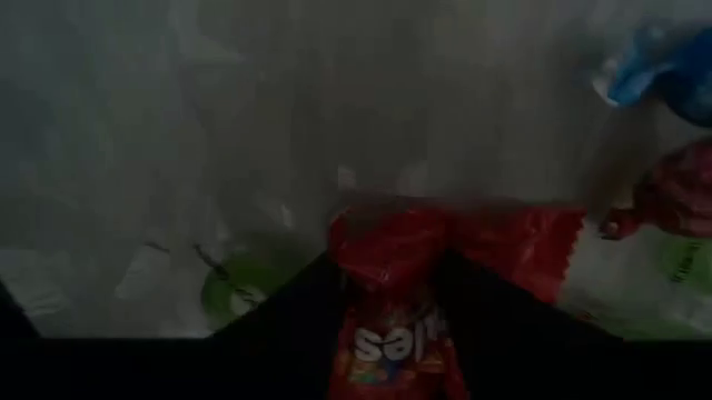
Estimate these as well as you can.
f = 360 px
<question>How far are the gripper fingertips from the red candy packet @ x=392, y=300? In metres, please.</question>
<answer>0.018</answer>
